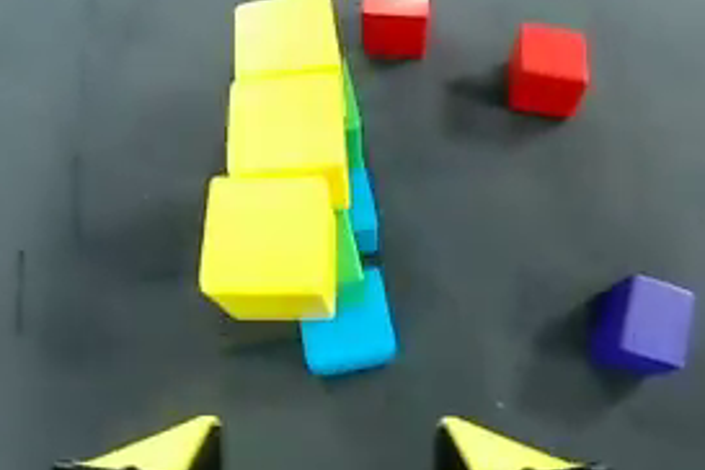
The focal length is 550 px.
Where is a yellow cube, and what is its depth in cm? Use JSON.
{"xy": [269, 228], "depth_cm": 13.2}
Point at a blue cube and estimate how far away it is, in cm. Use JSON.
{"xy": [357, 339], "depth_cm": 17.9}
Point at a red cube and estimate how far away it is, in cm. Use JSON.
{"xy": [551, 55], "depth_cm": 21.6}
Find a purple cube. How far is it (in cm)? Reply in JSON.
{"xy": [644, 326], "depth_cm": 17.1}
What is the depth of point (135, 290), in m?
0.22
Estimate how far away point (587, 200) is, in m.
0.22
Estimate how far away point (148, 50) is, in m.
0.27
